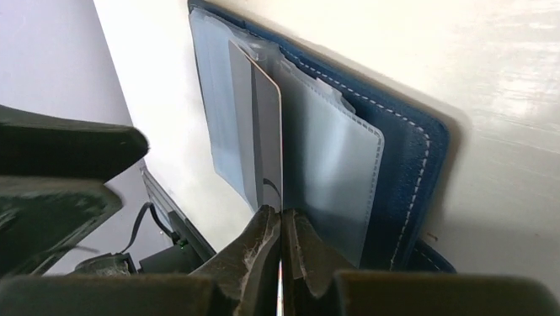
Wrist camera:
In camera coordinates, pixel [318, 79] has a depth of 5 in.
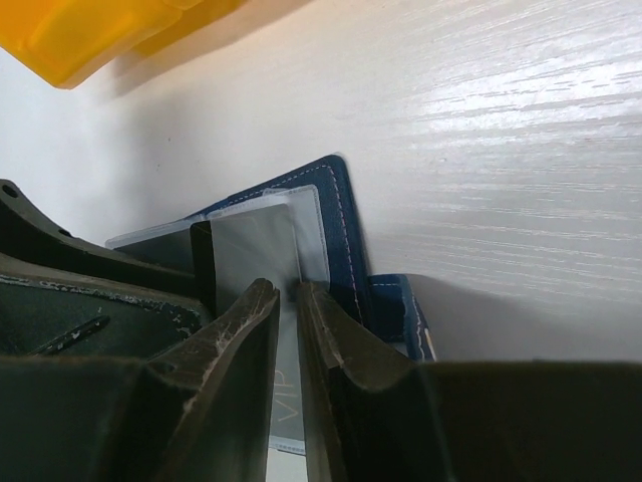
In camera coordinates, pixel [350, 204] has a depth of 6 in.
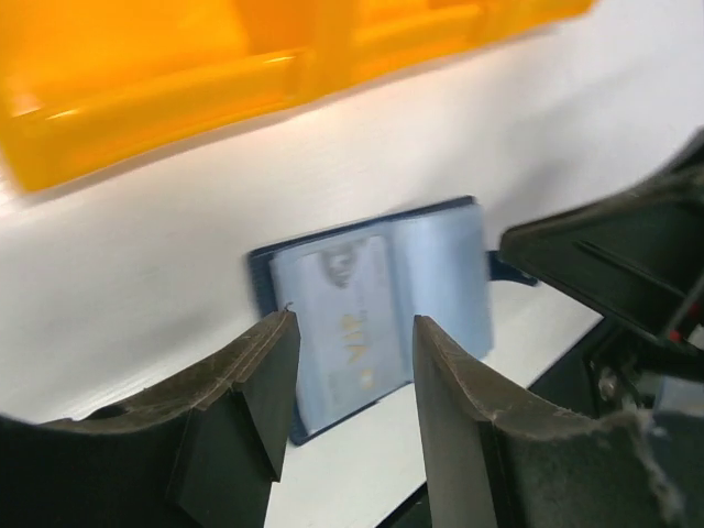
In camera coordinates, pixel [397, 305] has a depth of 11 in.
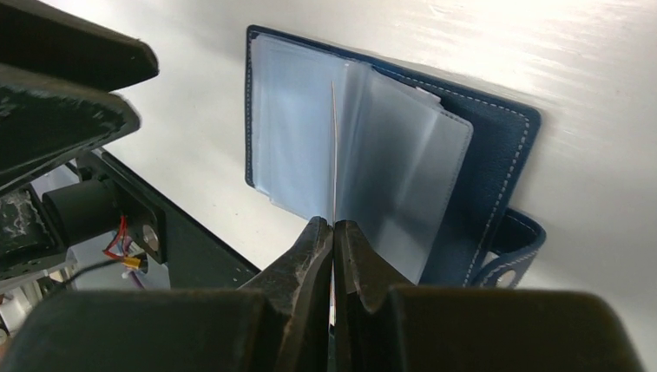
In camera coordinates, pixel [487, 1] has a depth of 5 in.
